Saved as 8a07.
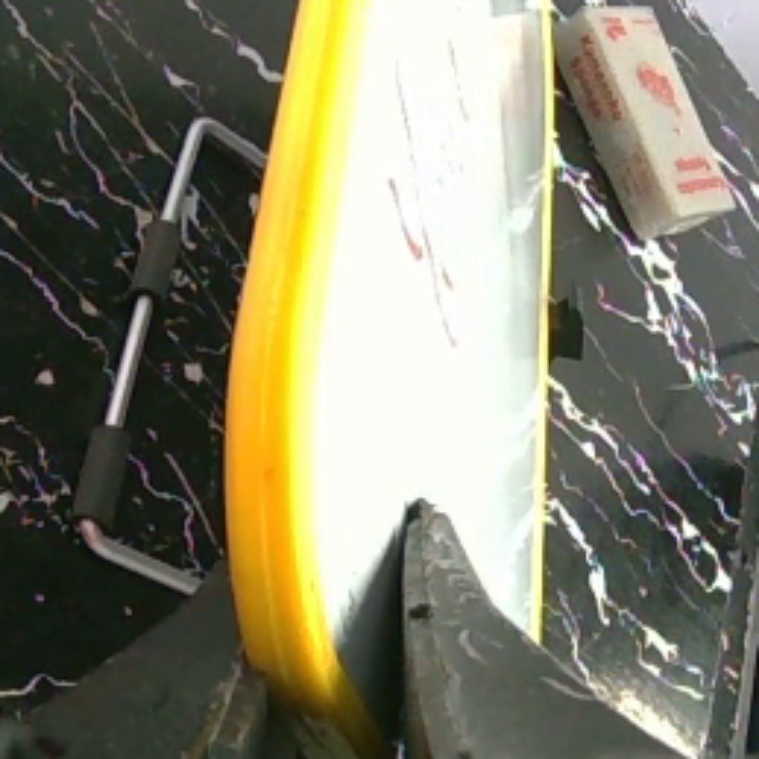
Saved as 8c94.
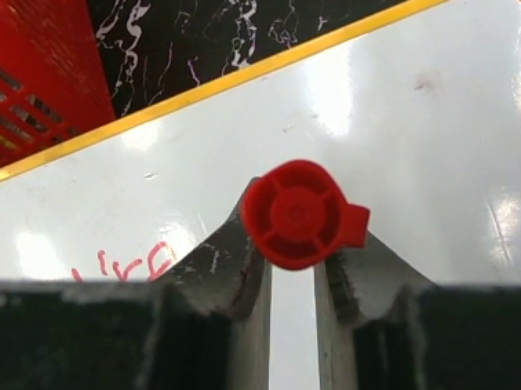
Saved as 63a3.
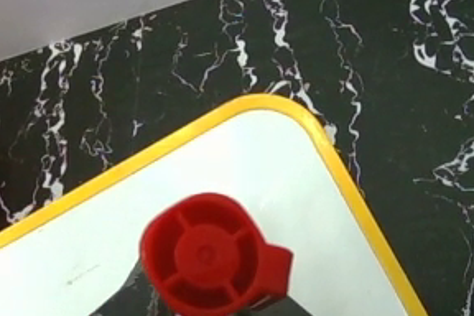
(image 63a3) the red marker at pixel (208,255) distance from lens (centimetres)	9
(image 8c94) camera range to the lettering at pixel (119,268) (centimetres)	24
